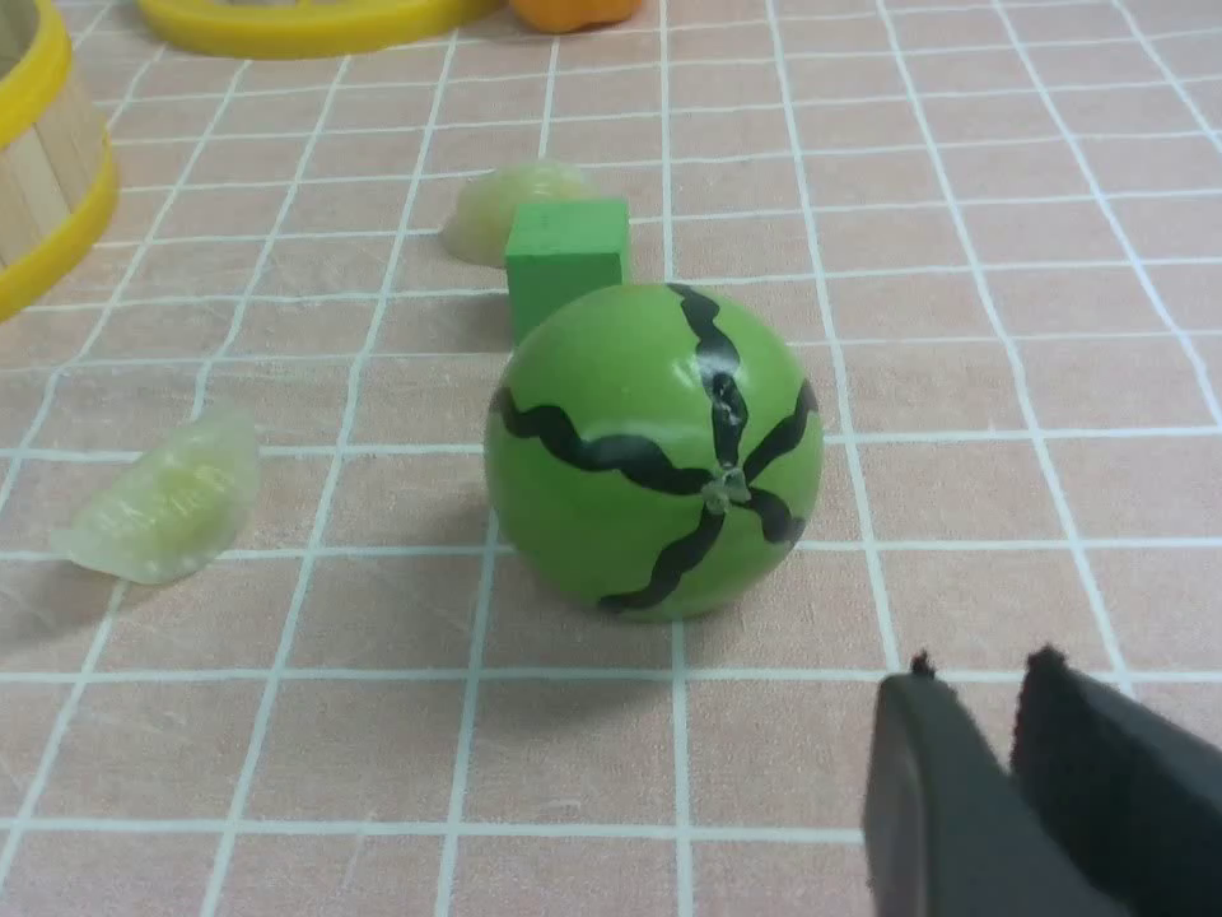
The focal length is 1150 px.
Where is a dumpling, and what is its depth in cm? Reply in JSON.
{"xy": [162, 502], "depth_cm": 30.8}
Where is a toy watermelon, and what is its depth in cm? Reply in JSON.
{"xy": [652, 447], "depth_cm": 23.3}
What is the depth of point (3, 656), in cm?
30.2
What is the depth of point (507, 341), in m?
0.371
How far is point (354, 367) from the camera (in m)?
0.371
